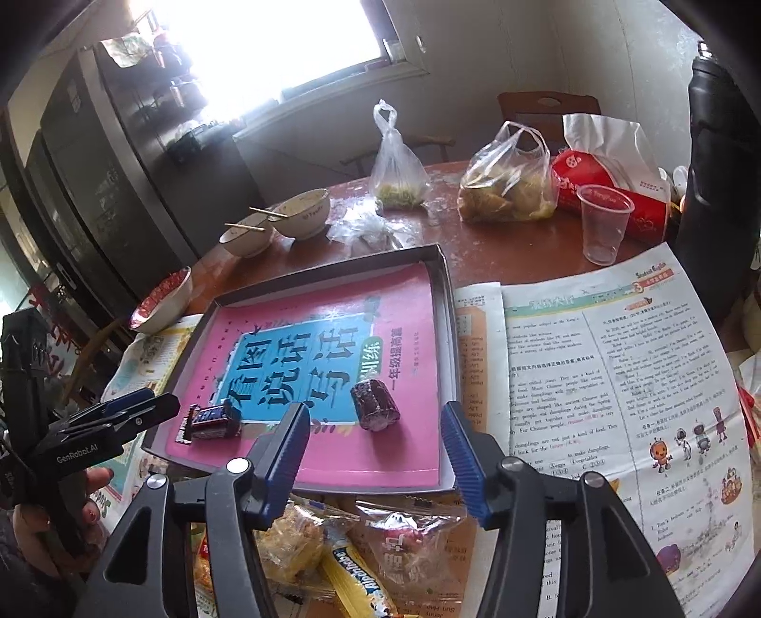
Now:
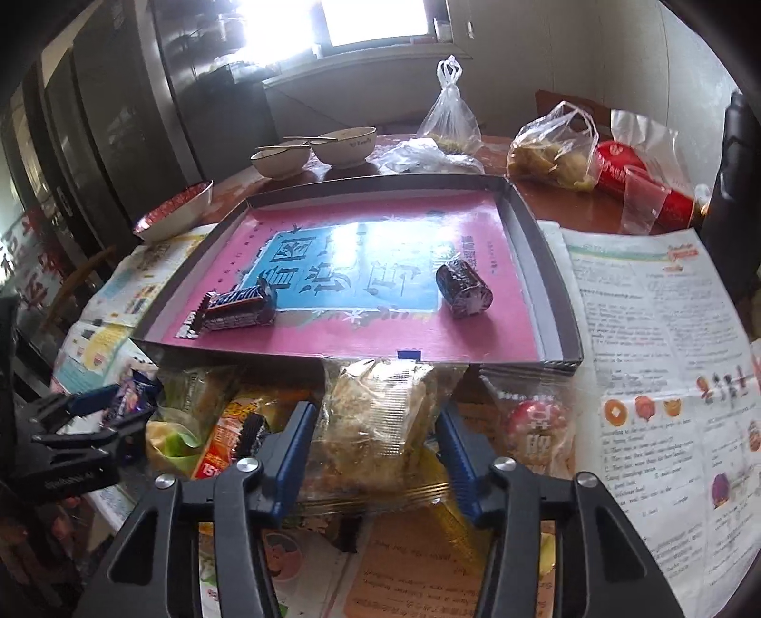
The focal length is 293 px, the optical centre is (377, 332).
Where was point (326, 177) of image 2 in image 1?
[290, 252]
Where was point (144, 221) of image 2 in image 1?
[138, 312]
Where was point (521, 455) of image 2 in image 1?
[386, 564]
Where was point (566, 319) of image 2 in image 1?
hidden
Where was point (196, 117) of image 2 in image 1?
[172, 188]
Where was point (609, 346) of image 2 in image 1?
[534, 433]
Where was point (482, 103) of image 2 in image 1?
[448, 117]
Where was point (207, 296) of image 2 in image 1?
[191, 409]
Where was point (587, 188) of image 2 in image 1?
[545, 215]
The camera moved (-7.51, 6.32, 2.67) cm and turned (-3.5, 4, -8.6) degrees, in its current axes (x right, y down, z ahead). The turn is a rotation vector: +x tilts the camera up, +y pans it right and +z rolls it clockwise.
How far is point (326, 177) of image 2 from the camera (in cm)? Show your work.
Same point in image 1: (290, 252)
Lens distortion: too large to triangulate
Depth ~ 42.0 cm
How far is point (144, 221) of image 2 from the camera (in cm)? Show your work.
Same point in image 1: (138, 312)
Lens distortion: too large to triangulate
Depth ~ 38.2 cm
